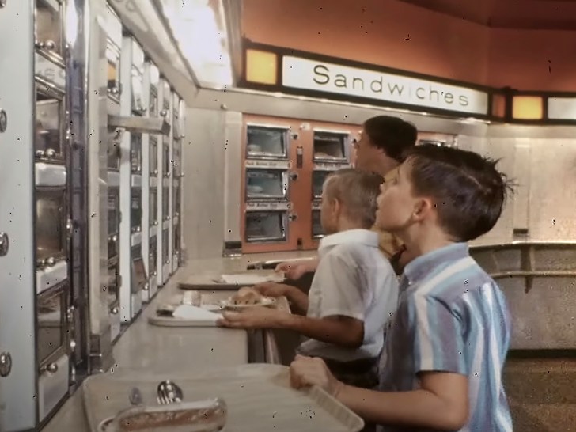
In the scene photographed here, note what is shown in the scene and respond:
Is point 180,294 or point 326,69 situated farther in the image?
point 326,69

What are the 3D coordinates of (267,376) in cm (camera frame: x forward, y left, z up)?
(134, 4, -32)

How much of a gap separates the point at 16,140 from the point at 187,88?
2330mm

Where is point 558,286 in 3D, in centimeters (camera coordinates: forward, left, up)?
(467, -187, -48)

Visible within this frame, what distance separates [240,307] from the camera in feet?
6.99

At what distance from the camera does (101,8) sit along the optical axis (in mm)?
1562

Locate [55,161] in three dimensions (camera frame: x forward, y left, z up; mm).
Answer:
(1276, 435, 102)

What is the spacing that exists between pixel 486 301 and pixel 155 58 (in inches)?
63.8

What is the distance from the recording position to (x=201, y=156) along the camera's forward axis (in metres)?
3.88

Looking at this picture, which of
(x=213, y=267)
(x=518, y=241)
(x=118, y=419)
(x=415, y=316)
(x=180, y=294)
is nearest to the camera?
(x=118, y=419)

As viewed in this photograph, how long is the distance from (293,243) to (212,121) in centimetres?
101

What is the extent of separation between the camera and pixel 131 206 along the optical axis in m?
2.09

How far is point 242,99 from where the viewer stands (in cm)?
404

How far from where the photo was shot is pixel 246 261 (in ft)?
12.3

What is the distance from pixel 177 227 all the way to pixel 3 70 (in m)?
2.36

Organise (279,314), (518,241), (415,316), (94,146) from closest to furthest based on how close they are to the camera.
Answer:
(415,316) → (94,146) → (279,314) → (518,241)

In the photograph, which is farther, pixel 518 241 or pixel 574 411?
pixel 518 241

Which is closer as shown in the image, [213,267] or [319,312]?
[319,312]

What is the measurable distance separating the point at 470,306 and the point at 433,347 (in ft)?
0.34

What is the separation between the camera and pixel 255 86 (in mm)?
3618

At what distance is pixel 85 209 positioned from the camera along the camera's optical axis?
57.3 inches

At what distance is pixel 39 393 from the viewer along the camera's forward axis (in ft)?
3.84

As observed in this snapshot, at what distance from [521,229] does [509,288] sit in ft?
4.59
